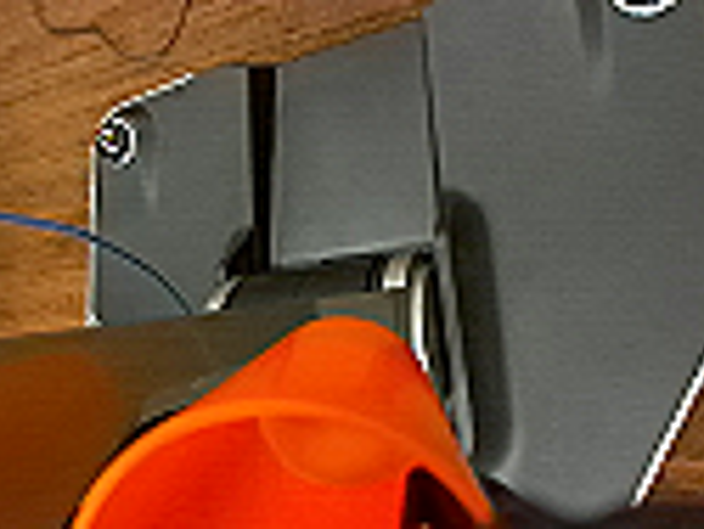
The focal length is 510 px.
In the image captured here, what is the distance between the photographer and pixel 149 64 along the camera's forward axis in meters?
0.848

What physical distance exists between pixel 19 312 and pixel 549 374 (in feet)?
3.515

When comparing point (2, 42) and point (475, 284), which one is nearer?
point (475, 284)

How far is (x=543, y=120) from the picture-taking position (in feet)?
1.297

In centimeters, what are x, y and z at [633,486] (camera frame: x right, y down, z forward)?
(19.1, 15.1, 33.6)

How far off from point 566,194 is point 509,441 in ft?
0.622

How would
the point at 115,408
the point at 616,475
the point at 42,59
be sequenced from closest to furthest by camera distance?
the point at 115,408
the point at 616,475
the point at 42,59

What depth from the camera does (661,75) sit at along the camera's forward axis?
364 millimetres

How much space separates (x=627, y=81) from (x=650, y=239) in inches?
4.82

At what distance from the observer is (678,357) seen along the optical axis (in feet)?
1.090

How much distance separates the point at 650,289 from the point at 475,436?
16.1 cm

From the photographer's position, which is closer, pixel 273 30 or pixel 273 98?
pixel 273 98

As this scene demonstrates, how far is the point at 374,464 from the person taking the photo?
0.528 feet

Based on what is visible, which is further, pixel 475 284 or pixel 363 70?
pixel 363 70

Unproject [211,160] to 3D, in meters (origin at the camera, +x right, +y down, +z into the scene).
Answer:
(-0.146, -0.109, 0.540)

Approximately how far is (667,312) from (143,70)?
2.714 ft

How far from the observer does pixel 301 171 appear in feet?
1.747

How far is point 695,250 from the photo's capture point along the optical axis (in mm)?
337

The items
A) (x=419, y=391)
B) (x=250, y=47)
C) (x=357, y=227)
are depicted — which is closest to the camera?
(x=419, y=391)

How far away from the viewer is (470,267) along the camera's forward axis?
1.292 ft

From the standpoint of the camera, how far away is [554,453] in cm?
35.5

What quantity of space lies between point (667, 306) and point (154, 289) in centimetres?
47.5

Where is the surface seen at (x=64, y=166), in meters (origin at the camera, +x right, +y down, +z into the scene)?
(-0.524, -0.181, 0.959)
